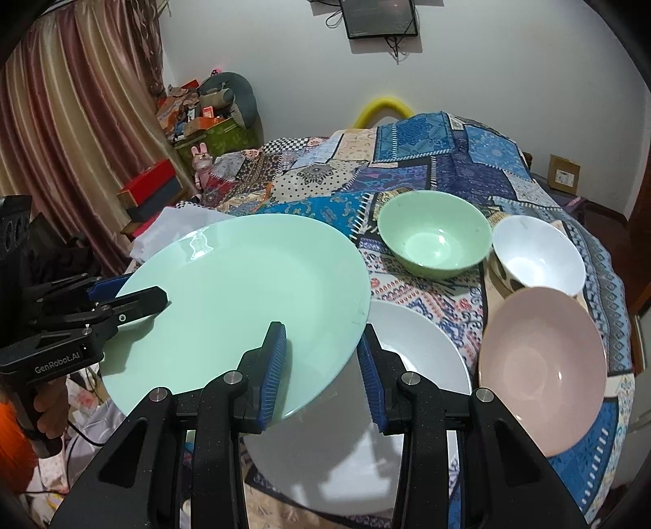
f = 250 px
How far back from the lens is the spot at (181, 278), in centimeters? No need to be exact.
Approximately 17 cm
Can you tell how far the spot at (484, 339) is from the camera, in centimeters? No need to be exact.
Approximately 17 cm
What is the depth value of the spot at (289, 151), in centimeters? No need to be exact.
Approximately 99 cm
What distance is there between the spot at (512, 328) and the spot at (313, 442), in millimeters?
Approximately 211 mm
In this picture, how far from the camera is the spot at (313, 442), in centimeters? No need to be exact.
Approximately 17 cm
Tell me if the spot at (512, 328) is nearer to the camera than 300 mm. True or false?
True
